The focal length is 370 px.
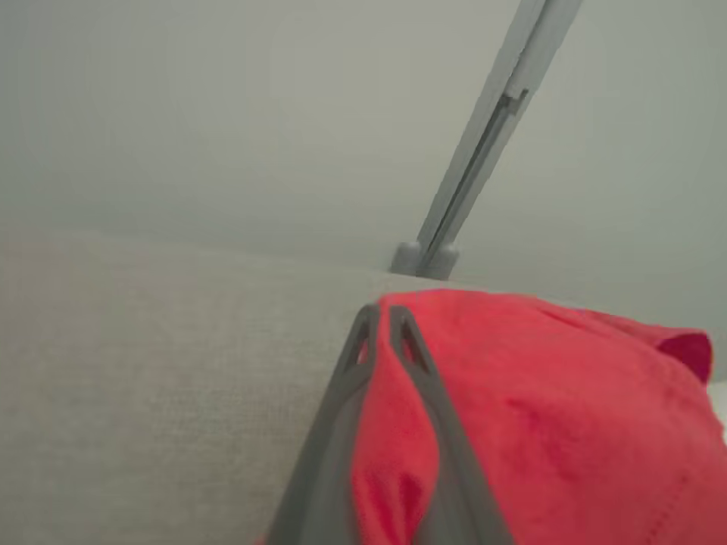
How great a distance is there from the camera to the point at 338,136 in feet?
1.64

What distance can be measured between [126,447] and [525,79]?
1.803 ft

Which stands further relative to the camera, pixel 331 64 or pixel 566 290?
pixel 566 290

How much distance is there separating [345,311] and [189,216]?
0.38 meters

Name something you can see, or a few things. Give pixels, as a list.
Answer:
- garment [589, 424]

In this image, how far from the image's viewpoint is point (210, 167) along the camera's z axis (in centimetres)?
51.1

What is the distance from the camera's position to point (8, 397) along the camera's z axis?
17.1 centimetres

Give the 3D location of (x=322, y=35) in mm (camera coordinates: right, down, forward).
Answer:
(-47, -268, 419)

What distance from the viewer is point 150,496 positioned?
0.511 feet

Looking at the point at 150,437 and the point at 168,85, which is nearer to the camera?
the point at 150,437

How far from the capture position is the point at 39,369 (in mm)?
185

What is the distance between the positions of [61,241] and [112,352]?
112mm

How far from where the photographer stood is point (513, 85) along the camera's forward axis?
0.48 m

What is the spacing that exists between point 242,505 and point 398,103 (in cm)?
45.6

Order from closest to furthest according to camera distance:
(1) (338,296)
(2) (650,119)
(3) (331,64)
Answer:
(1) (338,296), (3) (331,64), (2) (650,119)

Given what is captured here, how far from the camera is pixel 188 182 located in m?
0.52

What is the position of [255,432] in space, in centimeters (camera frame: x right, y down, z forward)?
(-5.2, 7.7, 18.7)

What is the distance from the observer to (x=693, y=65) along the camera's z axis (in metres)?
0.47
